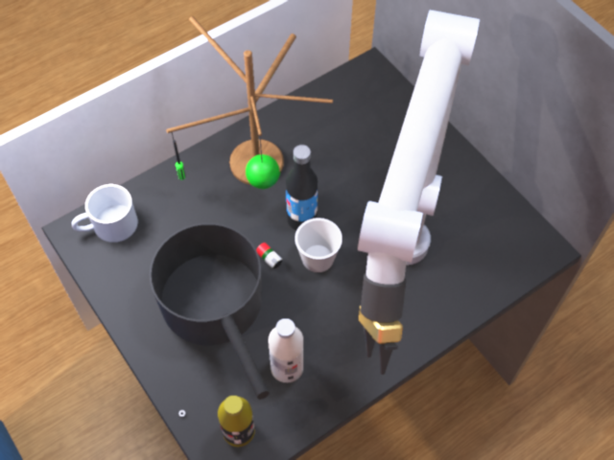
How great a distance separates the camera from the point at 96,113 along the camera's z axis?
1.729 metres

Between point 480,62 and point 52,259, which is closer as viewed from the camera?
point 480,62

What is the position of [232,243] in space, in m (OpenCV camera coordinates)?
(-0.142, 0.027, 1.615)

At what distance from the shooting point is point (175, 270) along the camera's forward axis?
5.413 ft

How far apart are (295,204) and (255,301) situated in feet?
0.680

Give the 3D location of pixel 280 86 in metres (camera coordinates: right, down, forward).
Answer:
(-0.064, -0.347, 2.053)

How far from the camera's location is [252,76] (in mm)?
1536

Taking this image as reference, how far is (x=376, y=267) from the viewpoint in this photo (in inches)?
47.57

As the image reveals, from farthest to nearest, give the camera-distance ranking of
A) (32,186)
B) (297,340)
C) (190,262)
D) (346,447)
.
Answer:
(346,447) > (32,186) > (190,262) > (297,340)

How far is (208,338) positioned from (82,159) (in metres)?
0.530

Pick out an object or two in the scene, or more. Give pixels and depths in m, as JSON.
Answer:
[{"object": "ball", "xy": [262, 172], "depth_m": 1.603}, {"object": "cup", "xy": [318, 243], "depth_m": 1.676}]

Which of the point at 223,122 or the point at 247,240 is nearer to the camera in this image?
the point at 247,240

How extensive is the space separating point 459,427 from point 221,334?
0.946 m

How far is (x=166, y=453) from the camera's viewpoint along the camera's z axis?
219.3 cm

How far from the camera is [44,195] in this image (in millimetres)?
1820

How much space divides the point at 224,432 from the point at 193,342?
8.02 inches

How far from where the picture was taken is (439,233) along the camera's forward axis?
5.577 feet

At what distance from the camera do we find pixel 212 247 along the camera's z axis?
5.399ft
